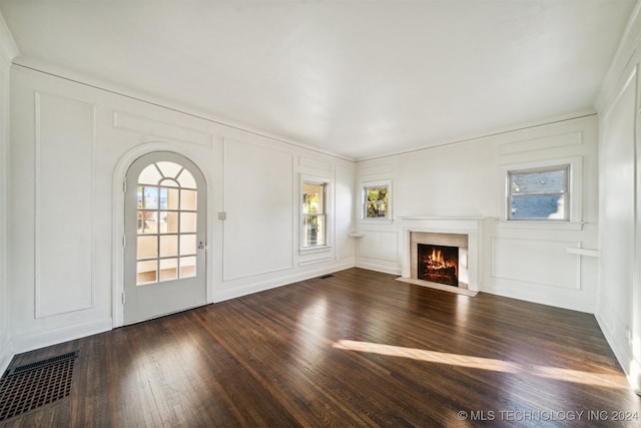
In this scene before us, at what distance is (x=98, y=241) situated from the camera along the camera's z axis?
2.77 meters

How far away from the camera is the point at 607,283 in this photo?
2.84 metres

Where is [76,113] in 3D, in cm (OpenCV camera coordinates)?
(-267, -110, 265)

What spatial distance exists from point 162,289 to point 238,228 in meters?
1.34

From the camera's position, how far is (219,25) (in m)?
1.93

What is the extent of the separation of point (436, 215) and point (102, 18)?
532cm

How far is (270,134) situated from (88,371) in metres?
3.79

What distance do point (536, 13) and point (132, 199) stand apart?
4.30 metres

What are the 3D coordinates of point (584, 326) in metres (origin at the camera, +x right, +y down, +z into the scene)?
(3.25, 1.38, 2.98)

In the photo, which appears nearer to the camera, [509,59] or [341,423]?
[341,423]

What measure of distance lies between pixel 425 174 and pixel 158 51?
4.74 meters

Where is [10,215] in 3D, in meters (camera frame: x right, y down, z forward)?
(-2.92, 0.01, 2.28)

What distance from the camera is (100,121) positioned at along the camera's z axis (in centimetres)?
279

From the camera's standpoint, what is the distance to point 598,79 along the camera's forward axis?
2660 millimetres

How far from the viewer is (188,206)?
11.4 feet

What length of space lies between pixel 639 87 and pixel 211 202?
4.63m

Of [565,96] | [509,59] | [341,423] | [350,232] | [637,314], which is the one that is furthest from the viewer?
[350,232]

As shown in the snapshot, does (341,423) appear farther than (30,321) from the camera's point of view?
No

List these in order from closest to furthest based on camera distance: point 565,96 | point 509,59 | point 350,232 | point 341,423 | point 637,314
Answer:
point 341,423
point 637,314
point 509,59
point 565,96
point 350,232

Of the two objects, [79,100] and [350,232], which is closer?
[79,100]

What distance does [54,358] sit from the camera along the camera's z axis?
2.28 m

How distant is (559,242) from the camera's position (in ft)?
11.9

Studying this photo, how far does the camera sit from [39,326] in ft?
8.05
